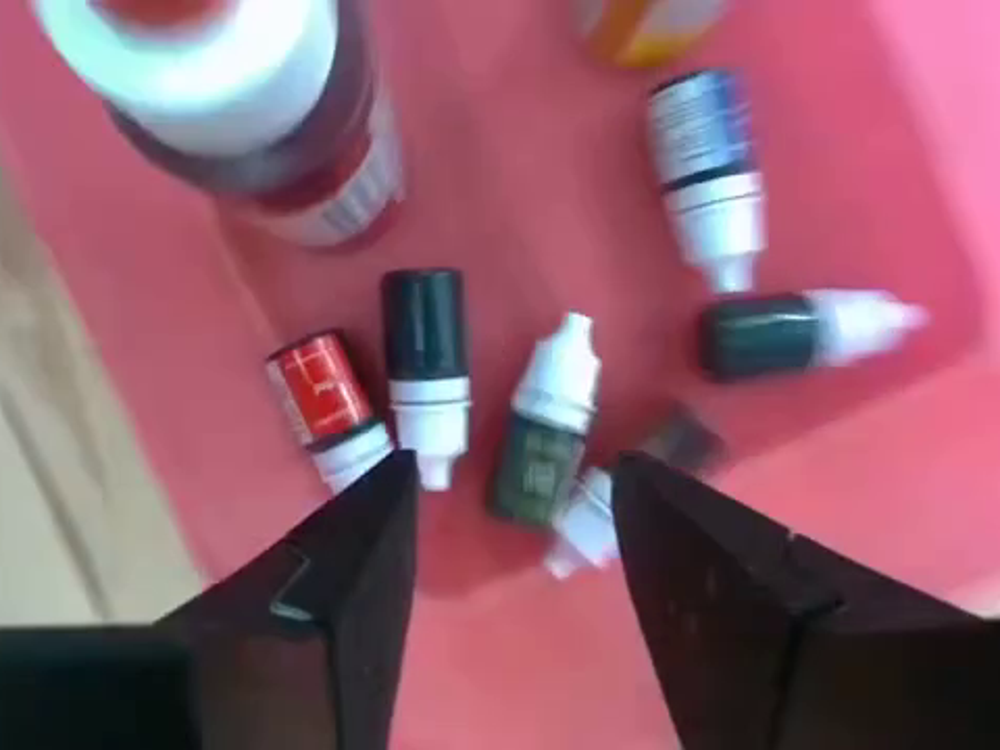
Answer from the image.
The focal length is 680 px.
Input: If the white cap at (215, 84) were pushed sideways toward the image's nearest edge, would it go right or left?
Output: Left.
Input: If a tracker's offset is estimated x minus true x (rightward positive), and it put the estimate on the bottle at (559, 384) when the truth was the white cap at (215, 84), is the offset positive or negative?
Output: Positive.
